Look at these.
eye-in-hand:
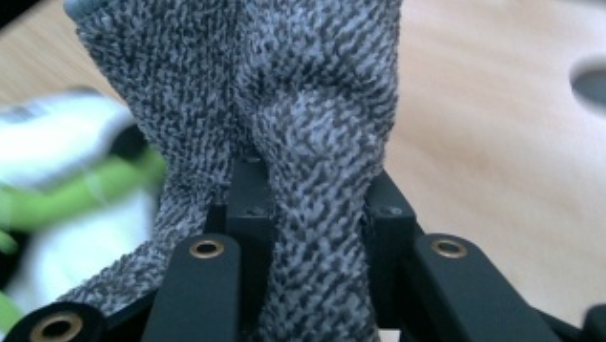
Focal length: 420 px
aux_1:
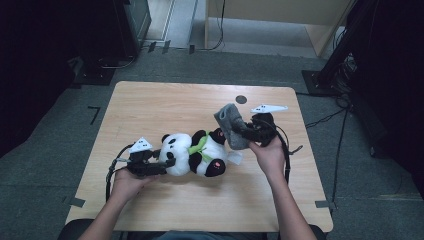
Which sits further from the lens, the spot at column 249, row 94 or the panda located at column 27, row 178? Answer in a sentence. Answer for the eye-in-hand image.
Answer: Comparing how far the panda located at column 27, row 178 and the spot at column 249, row 94 are from the camera, the farther is the panda located at column 27, row 178.
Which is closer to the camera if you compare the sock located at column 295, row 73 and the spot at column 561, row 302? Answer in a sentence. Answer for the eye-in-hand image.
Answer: Checking the sock located at column 295, row 73 against the spot at column 561, row 302, the one with less depth is the sock located at column 295, row 73.
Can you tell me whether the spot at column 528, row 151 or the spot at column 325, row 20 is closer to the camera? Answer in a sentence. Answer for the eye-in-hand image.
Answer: Comparing how far the spot at column 528, row 151 and the spot at column 325, row 20 are from the camera, the nearer is the spot at column 325, row 20.
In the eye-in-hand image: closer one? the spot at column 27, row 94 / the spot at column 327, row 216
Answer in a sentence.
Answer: Between the spot at column 27, row 94 and the spot at column 327, row 216, the one closer to the camera is the spot at column 327, row 216.
